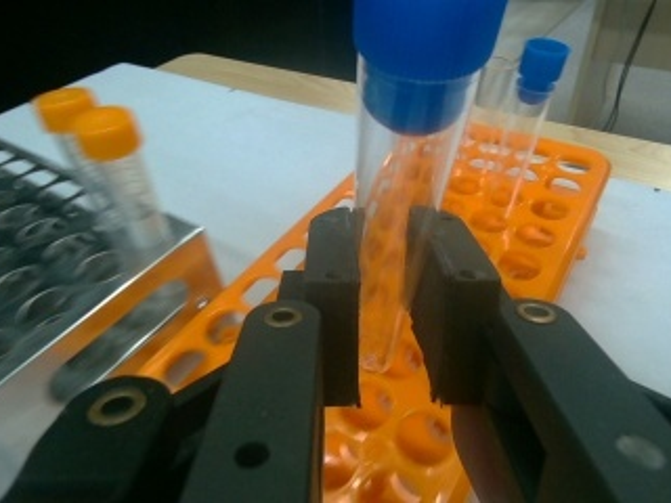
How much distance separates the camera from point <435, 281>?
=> around 8.0 centimeters
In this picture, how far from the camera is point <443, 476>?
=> around 13.6 centimeters
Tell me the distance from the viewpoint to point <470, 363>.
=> around 7.9 centimeters
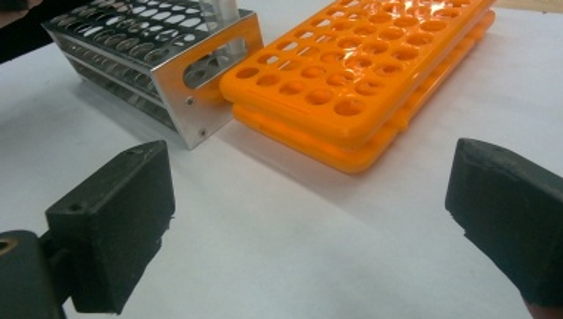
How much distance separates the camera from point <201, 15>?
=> around 27.3 centimeters
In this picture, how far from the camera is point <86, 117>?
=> around 33.6 centimeters
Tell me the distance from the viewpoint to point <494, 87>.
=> around 24.9 centimeters
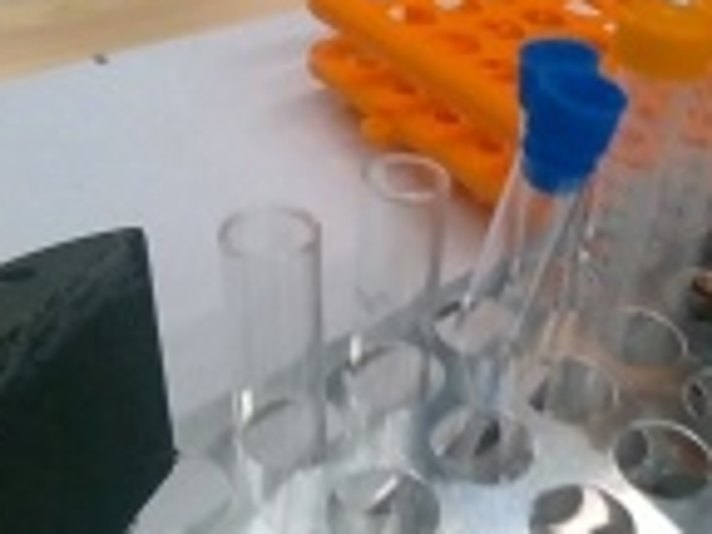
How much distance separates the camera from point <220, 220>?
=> around 36.1 centimeters
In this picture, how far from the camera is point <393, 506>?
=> around 18.0 centimeters
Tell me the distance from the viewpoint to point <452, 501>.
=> around 18.1 centimeters
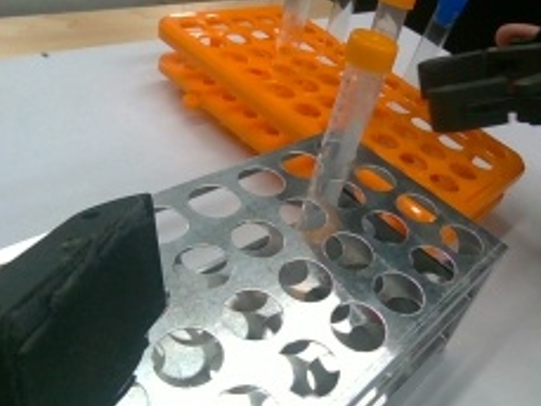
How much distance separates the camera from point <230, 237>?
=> around 18.2 centimeters
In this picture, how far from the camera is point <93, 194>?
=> around 29.4 centimeters
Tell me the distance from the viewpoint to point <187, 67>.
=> around 37.1 centimeters
